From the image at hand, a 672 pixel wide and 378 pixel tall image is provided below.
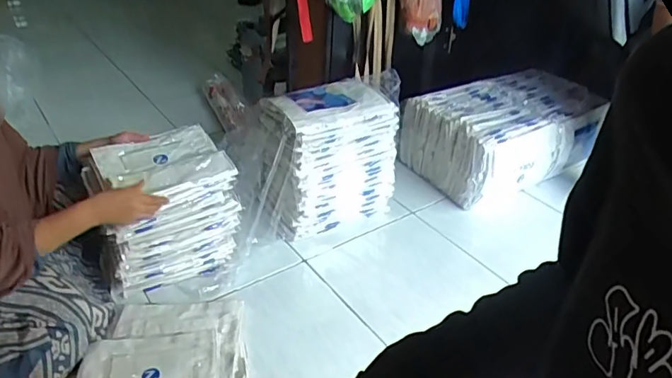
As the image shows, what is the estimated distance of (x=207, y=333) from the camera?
1.197 metres

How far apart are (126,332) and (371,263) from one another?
2.158 feet

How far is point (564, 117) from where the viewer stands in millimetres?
1640

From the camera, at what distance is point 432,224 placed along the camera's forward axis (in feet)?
5.251

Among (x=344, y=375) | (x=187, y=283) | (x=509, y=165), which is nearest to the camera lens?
(x=344, y=375)

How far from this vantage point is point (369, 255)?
59.57 inches

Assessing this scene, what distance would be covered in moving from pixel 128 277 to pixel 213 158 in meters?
0.358

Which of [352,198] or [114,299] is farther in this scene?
[352,198]

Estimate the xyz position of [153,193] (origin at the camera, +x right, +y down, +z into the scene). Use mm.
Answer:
(-418, 11, 1211)

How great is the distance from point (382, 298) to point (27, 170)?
3.112 feet

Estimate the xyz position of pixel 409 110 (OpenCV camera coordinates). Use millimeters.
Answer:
(228, -241, 1633)

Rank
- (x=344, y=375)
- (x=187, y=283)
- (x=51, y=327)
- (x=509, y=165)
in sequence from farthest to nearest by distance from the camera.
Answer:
(x=509, y=165), (x=187, y=283), (x=344, y=375), (x=51, y=327)

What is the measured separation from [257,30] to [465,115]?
897 millimetres

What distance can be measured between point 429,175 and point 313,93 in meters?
0.481

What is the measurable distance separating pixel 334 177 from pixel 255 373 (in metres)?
0.530

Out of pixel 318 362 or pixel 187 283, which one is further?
pixel 187 283

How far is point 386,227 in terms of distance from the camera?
155.6cm

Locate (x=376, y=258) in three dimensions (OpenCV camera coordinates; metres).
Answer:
(0.116, 0.197, 1.513)

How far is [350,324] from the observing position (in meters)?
1.338

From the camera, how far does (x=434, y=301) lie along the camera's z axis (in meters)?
1.455

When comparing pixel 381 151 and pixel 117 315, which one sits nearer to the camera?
pixel 117 315

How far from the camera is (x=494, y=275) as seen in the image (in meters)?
1.522

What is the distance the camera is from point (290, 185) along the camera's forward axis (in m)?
1.360
